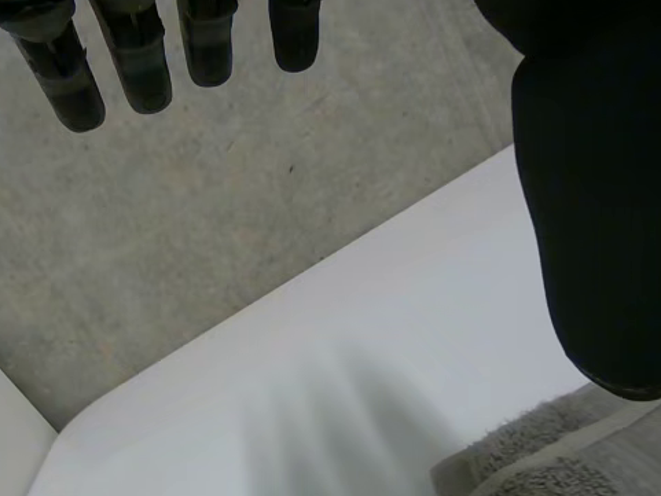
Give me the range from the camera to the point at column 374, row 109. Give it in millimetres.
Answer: 564
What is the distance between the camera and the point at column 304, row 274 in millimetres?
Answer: 576
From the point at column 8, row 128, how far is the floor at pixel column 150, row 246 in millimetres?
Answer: 167
